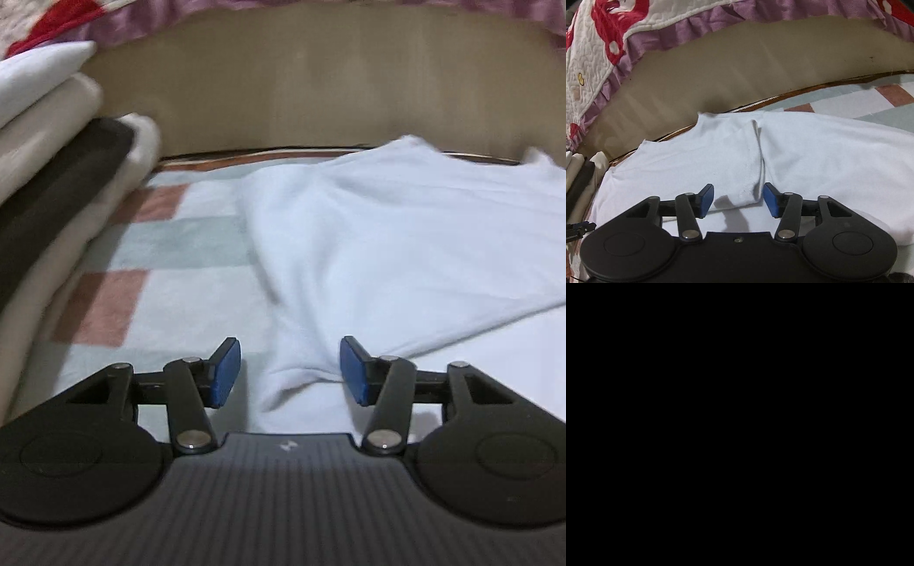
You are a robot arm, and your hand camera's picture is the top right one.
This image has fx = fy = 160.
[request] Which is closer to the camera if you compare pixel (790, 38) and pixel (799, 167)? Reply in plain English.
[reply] Pixel (799, 167) is nearer.
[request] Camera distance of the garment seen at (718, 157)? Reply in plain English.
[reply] About 0.233 m.
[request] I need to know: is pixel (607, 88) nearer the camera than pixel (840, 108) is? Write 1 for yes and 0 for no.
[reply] 0
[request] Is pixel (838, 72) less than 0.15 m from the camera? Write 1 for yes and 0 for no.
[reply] 0
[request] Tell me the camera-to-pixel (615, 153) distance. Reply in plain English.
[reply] Roughly 0.453 m.
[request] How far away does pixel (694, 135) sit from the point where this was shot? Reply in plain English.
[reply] 0.303 m.
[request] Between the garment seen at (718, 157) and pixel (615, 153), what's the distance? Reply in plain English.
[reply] Close to 0.460 m.
